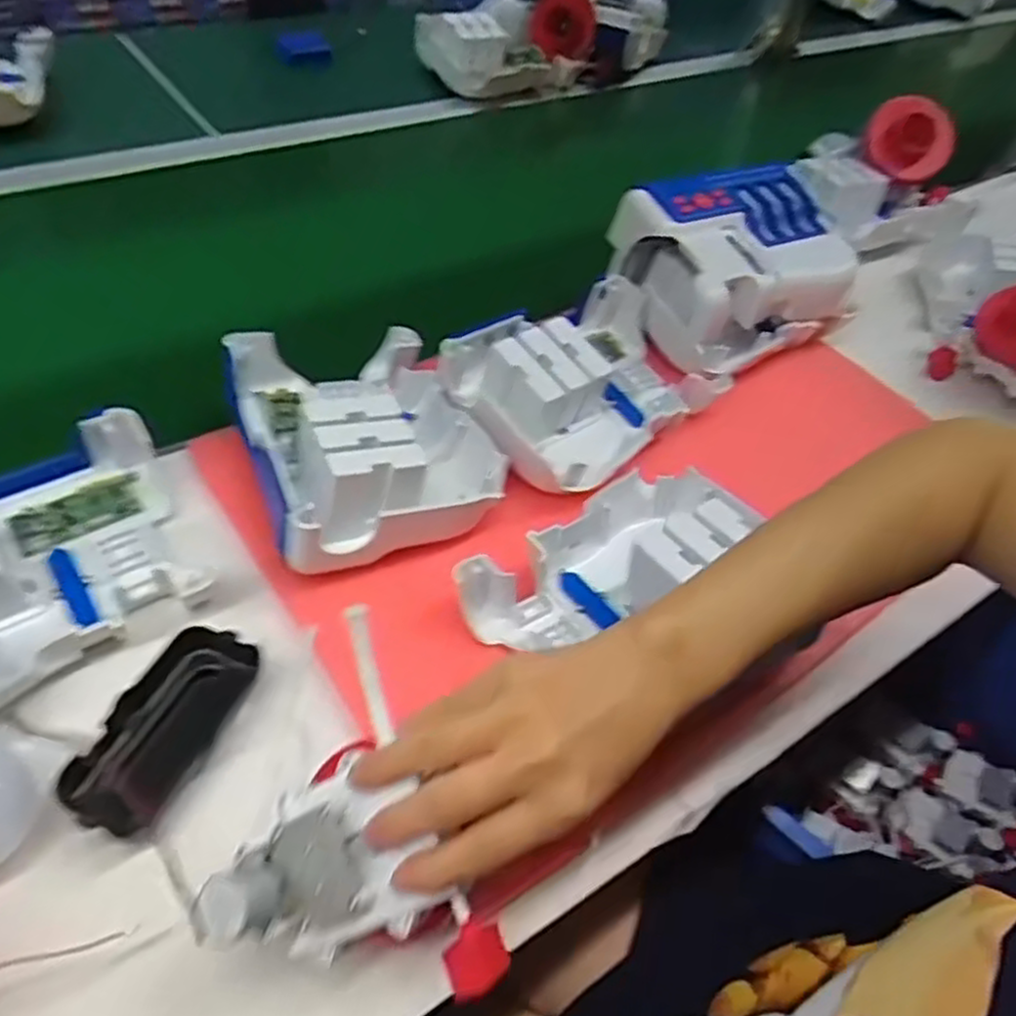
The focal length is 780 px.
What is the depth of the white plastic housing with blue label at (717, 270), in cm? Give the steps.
Endpoints: (608, 266), (858, 266)
Physical span: about 20.7 cm
Apparent span = 858 - 608 = 250 px
Depth = focal length * physical span / apparent span = 780 * 20.7 / 250 = 64.6 cm
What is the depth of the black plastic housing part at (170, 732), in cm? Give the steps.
Endpoints: (234, 633), (83, 827)
Physical span: about 12.5 cm
Apparent span = sqrt((234 - 83)^2 + (827 - 633)^2) = 246 px
Depth = focal length * physical span / apparent span = 780 * 12.5 / 246 = 39.6 cm
